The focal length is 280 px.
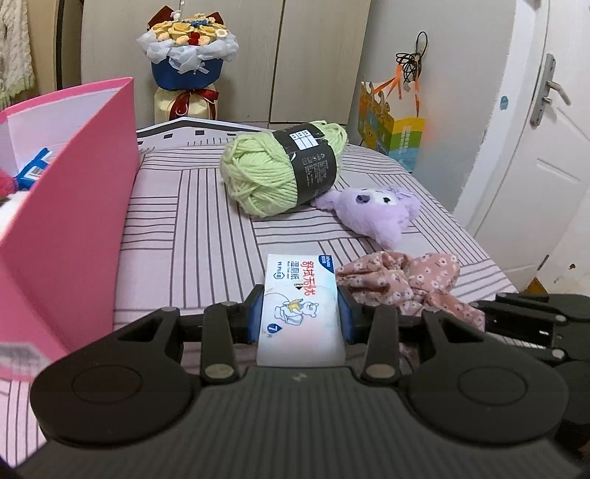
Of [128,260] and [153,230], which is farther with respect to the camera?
[153,230]

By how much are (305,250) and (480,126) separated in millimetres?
569

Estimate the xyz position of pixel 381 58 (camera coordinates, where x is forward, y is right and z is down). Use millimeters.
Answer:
(858, 313, -633)

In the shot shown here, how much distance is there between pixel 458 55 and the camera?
20.49 inches

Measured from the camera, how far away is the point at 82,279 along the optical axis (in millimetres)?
105

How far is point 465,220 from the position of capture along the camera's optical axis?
66.2cm

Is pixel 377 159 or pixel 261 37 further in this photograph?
pixel 261 37

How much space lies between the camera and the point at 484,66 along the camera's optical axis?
45.7 centimetres

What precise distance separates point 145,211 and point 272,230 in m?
0.125

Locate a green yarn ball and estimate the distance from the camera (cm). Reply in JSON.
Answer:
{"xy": [280, 170], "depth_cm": 22.9}

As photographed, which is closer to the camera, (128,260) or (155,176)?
(128,260)

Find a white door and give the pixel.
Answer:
[535, 147]

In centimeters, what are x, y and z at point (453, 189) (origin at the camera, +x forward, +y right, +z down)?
(63.0, 40.4, -9.8)

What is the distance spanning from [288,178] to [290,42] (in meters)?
0.846

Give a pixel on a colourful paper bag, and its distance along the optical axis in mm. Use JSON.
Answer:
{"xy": [393, 129], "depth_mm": 654}

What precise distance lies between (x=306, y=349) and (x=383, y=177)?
0.323m

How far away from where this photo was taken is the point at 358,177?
363mm

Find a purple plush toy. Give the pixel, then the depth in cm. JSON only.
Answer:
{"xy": [376, 210], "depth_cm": 23.7}

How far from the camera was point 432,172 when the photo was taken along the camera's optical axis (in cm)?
69.4

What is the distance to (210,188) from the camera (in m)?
0.282

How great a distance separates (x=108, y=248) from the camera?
0.154 m

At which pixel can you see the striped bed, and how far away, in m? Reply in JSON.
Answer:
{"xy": [184, 228], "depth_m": 0.227}

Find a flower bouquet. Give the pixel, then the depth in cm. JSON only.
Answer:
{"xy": [188, 55], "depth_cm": 51.7}
